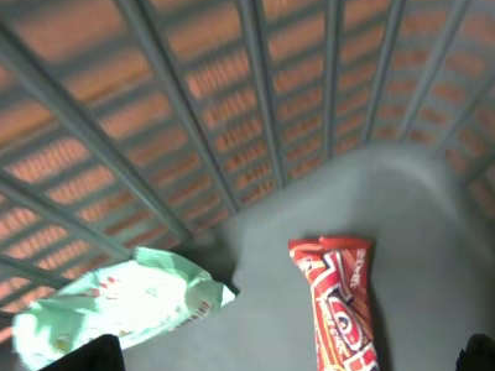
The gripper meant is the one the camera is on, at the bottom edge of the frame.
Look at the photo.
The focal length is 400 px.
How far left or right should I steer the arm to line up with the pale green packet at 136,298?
8.5 cm to the left

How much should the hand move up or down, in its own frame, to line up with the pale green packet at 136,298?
6.8 cm down

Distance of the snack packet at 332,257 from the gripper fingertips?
15.8 cm

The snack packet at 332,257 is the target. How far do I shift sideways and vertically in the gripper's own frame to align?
2.6 cm to the right, 6.2 cm down

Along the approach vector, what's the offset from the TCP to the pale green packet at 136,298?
10.9 cm

